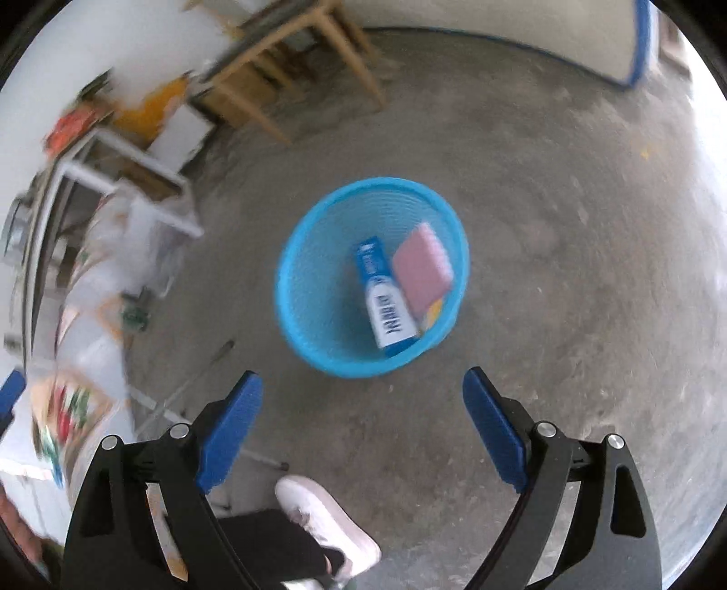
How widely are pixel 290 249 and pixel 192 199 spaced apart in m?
1.13

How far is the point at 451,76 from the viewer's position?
1.952ft

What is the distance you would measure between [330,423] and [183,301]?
784 mm

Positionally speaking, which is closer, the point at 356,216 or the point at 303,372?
the point at 356,216

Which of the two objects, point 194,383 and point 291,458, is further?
point 194,383

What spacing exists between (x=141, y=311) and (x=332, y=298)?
1.19 metres

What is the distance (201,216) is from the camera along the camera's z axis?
3.392 feet

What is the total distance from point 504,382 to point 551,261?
0.715 ft

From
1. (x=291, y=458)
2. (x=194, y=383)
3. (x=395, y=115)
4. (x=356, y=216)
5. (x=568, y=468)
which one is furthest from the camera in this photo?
(x=194, y=383)

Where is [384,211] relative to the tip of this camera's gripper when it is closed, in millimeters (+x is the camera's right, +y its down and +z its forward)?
(33, -159, 244)

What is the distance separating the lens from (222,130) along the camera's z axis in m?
1.27

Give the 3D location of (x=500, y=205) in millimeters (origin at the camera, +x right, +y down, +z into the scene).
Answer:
(263, -178, 456)

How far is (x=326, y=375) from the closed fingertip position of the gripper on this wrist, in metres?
0.43

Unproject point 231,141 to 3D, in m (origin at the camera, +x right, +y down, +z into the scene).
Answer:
(-0.639, -0.792, 1.128)

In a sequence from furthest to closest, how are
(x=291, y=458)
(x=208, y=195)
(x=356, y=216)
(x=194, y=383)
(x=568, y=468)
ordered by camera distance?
(x=208, y=195) > (x=194, y=383) > (x=291, y=458) > (x=356, y=216) > (x=568, y=468)

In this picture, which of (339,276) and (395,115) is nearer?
(339,276)

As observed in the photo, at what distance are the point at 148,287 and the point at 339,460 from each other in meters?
1.20

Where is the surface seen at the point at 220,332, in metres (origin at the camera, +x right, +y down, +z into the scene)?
(-0.413, 0.095, 0.755)

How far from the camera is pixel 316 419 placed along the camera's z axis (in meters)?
0.53

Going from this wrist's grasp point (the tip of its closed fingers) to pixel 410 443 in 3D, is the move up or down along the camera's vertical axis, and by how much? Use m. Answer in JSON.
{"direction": "down", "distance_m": 0.209}

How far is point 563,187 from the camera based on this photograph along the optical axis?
1.308 ft

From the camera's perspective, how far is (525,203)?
433 millimetres

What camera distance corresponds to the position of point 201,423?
0.239ft

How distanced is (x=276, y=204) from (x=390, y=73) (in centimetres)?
60.5

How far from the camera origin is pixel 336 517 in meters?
0.42

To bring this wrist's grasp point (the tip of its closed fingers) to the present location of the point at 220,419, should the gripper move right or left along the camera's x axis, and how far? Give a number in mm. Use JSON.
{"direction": "left", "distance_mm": 46}

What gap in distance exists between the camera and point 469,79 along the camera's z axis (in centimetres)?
56.4
